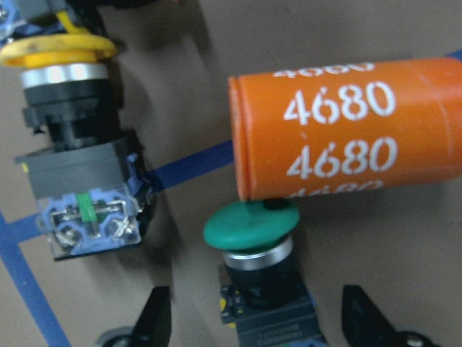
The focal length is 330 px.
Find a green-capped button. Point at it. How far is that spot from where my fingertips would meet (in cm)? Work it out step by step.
Where the fingertips would meet: at (258, 294), depth ~ 16.0 cm
Green-capped button: at (242, 225), depth ~ 12.7 cm
Ahead = object depth - fingertip depth = 12.7 - 16.0 = -3.3 cm
Right of the fingertips ~ -0.8 cm
Down from the fingertips ~ -3.8 cm
Total distance = sqrt(ahead**2 + right**2 + down**2) = sqrt((-3.3)**2 + (-0.8)**2 + (-3.8)**2) = 5.1 cm
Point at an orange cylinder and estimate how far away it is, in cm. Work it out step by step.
Position in the image: (366, 126)
Edges: (343, 65), (355, 190)
Size in the image = sqrt((355 - 343)**2 + (190 - 65)**2) = 126 px
True size ~ 4.3 cm
Distance = focal length * true size / size in the image = 330 * 4.3 / 126 = 11.3 cm
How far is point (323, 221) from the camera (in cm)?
15.7
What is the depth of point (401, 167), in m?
0.110
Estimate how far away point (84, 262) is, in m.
0.154
